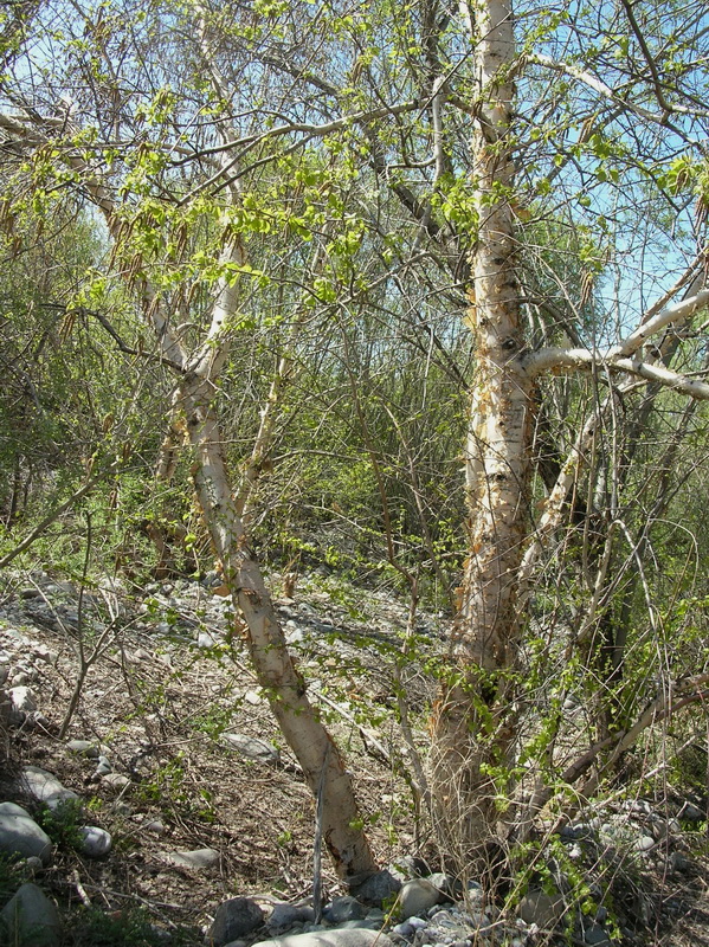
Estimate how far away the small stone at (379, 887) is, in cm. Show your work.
Opposite edges: (363, 904), (395, 877)
Physical size ≈ 21.6 cm
Size in the image = √((395 − 363)² + (904 − 877)²) = 42 px
Focal length ≈ 890 px
Depth = focal length × physical size ÷ size in the image = 890 × 21.6 ÷ 42 = 457.7 cm
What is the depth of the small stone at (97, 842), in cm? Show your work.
Opposite edges: (79, 842), (112, 842)
Physical size ≈ 16.1 cm
Size in the image = 112 − 79 = 33 px
Depth = focal length × physical size ÷ size in the image = 890 × 16.1 ÷ 33 = 434.2 cm
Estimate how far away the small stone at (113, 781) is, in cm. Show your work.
Opposite edges: (101, 777), (129, 784)
Physical size ≈ 15.9 cm
Size in the image = √((129 − 101)² + (784 − 777)²) = 29 px
Depth = focal length × physical size ÷ size in the image = 890 × 15.9 ÷ 29 = 488.0 cm
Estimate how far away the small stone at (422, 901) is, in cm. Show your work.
Opposite edges: (397, 897), (441, 897)
Physical size ≈ 21.0 cm
Size in the image = 441 − 397 = 44 px
Depth = focal length × physical size ÷ size in the image = 890 × 21.0 ÷ 44 = 424.8 cm
